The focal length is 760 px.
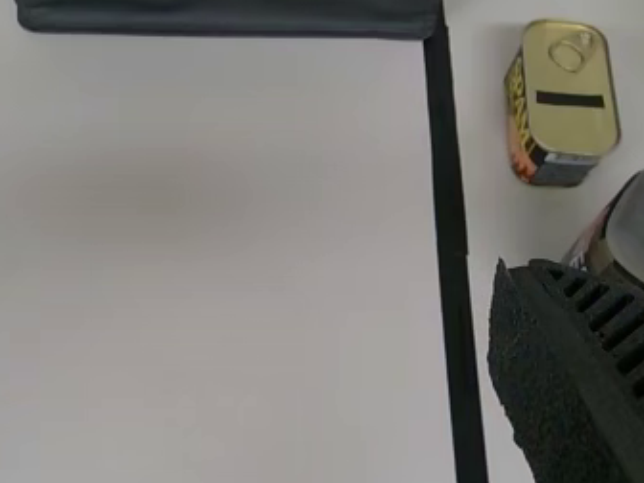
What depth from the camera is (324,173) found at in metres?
0.497

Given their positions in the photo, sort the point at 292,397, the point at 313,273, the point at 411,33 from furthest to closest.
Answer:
the point at 411,33
the point at 313,273
the point at 292,397

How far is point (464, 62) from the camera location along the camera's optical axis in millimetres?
540

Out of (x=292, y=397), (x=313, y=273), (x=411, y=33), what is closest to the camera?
(x=292, y=397)

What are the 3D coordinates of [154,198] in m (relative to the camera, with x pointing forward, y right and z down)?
(0.483, -0.109, -0.028)

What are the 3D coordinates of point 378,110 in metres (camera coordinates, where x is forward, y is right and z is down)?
(0.520, 0.038, -0.090)

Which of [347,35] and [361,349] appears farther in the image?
[347,35]

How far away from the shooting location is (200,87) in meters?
0.519

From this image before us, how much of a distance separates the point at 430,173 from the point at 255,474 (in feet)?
0.727

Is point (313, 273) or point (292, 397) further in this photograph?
point (313, 273)

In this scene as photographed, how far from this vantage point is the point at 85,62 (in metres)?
0.522

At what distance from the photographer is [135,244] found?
46.9 centimetres

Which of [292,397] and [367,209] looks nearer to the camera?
[292,397]

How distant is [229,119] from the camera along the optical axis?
1.672ft

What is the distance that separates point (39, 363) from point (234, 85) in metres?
0.226

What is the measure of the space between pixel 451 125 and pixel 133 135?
21.6cm

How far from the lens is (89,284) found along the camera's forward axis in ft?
1.500

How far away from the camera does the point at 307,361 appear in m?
0.446

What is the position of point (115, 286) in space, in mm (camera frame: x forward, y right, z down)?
(458, -127, 28)

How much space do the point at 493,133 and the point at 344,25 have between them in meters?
0.129

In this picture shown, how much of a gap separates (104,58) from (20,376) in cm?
22.9

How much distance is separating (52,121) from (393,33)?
246 millimetres

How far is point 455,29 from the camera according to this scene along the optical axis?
0.552 m
